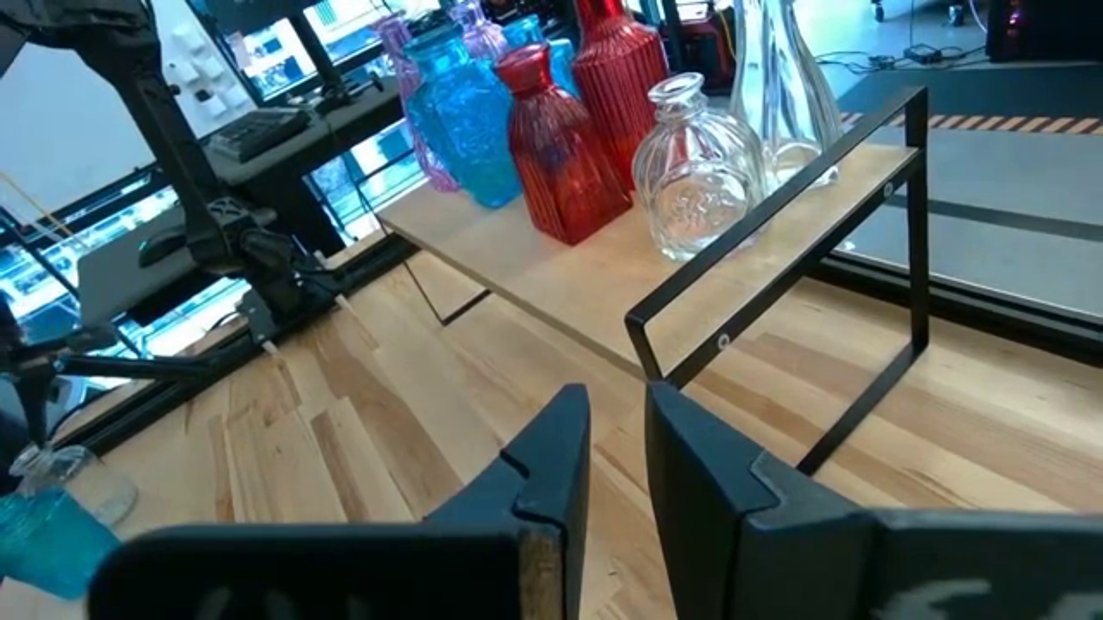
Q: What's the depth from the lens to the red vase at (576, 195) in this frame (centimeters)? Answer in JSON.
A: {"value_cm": 33.9}
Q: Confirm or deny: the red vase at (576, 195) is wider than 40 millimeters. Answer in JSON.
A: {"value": true}
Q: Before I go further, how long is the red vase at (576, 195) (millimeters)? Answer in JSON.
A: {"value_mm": 114}
